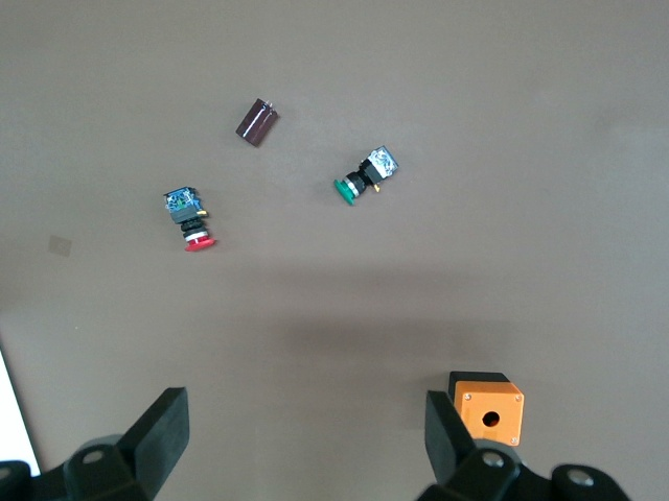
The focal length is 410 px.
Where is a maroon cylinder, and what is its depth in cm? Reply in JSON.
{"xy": [261, 117], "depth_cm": 49.6}
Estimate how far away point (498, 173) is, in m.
0.524
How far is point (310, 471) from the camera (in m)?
0.588
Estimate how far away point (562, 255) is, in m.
0.538
